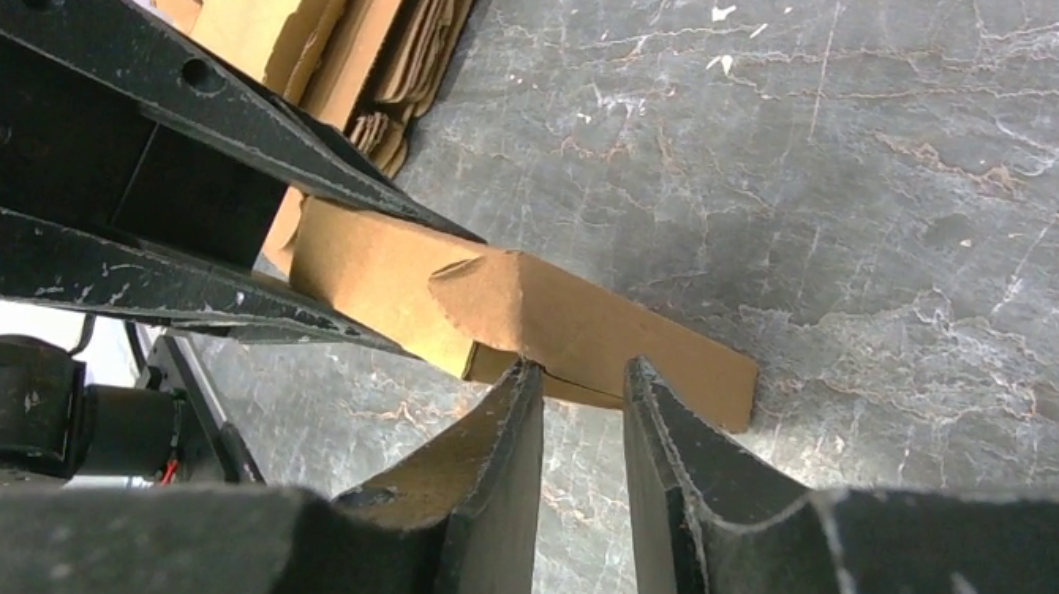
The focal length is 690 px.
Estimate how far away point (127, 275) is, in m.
0.159
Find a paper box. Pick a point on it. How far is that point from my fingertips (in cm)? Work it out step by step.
Where the fingertips would meet: at (582, 368), depth ≈ 15.0 cm
Paper box: at (473, 304), depth ≈ 14.2 cm
Ahead = object depth − fingertip depth = 14.2 − 15.0 = -0.8 cm
Right of the fingertips ≈ -2.3 cm
Down from the fingertips ≈ -1.4 cm
Total distance = √(ahead² + right² + down²) = √((-0.8)² + (-2.3)² + (-1.4)²) = 2.8 cm
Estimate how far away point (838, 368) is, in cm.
22.4
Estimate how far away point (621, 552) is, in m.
0.259
